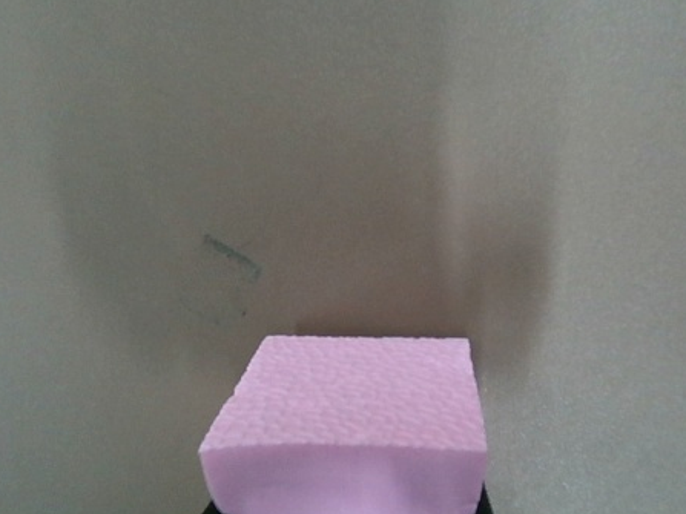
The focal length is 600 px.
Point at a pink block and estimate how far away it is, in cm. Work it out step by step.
Position in the image: (346, 448)
Opposite edges: (212, 495), (478, 495)
Apparent size = 478 − 212 = 266 px
Real size ≈ 5.4 cm
Depth = focal length × real size / apparent size = 600 × 5.4 / 266 = 12.2 cm
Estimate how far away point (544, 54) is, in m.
0.16
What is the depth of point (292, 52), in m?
0.16
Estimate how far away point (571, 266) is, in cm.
16.9
